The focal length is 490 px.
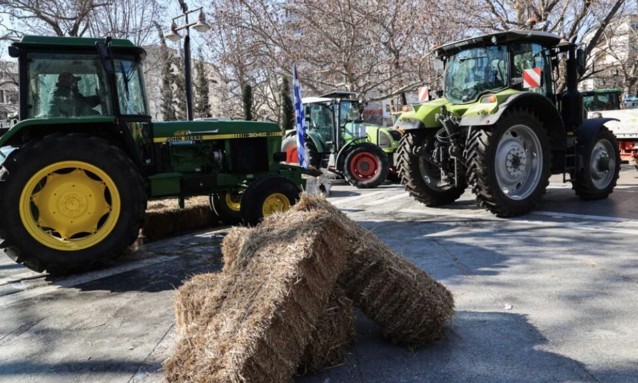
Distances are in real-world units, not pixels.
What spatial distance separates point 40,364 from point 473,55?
683 centimetres

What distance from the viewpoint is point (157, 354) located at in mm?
3021

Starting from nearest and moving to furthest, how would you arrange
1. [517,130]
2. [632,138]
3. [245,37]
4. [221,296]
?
1. [221,296]
2. [517,130]
3. [632,138]
4. [245,37]

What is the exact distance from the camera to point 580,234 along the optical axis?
18.8 feet

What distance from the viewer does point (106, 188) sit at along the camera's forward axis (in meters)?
5.24

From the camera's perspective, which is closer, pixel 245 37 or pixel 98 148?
pixel 98 148

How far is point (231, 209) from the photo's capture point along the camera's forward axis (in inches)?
292

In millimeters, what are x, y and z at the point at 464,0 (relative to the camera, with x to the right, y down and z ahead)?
(4853, -6367, 16438)

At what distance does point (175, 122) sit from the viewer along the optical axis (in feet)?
21.3

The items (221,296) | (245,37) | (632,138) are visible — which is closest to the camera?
(221,296)

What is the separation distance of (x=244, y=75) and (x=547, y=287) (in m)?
18.5

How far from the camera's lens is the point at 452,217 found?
23.8ft

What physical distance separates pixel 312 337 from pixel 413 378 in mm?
577

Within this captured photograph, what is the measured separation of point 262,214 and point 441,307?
3.66m

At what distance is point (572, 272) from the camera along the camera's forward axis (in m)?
4.34

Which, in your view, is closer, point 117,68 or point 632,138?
point 117,68

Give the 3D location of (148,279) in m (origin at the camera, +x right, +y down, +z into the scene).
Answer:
(-1.63, 0.84, 4.70)

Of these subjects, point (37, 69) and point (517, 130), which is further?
point (517, 130)

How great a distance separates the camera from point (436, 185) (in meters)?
8.28

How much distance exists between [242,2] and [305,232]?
16.4m

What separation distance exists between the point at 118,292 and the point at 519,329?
330 centimetres

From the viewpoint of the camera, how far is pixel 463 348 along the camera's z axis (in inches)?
115

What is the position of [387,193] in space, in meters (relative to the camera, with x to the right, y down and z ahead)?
(1.47, 0.03, 10.51)
